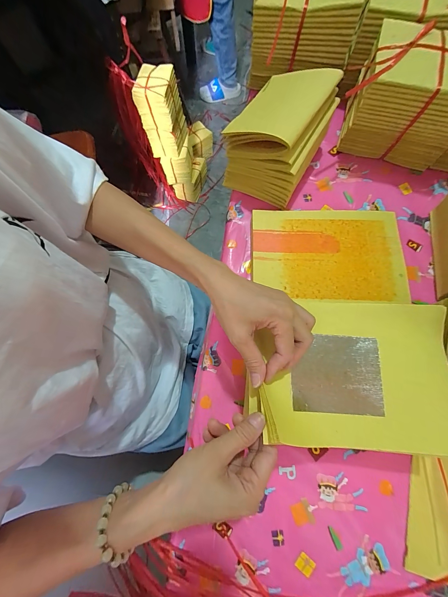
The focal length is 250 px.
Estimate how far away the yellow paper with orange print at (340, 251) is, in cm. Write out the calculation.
Edges: (251, 251), (404, 258)
Physical size ≈ 24.4 cm
Size in the image = sqrt((404 - 251)^2 + (258 - 251)^2) = 153 px
Depth = focal length * physical size / size in the image = 250 * 24.4 / 153 = 39.9 cm
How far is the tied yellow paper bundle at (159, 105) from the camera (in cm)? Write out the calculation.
Edges: (148, 64), (171, 157)
Physical size ≈ 38.6 cm
Size in the image = sqrt((171 - 148)^2 + (157 - 64)^2) = 96 px
Depth = focal length * physical size / size in the image = 250 * 38.6 / 96 = 100.5 cm
